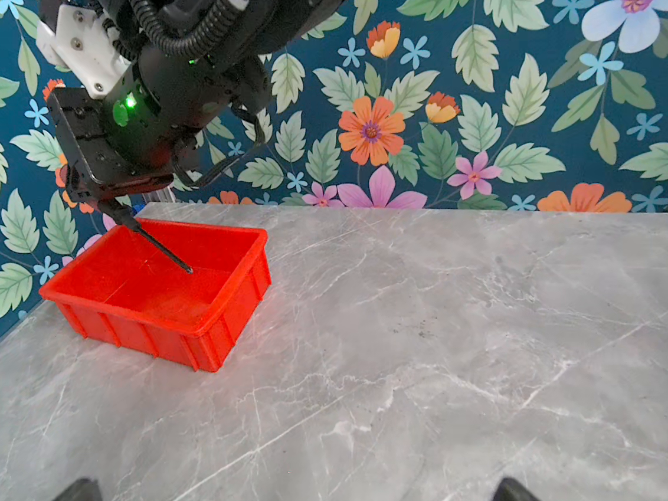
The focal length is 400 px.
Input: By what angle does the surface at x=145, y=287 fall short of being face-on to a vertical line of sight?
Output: about 0°
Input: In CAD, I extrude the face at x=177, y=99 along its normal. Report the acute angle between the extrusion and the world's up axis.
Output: about 61°
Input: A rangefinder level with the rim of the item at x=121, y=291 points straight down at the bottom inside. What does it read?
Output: about 61 mm
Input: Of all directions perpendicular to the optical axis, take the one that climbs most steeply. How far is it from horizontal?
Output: about 55°
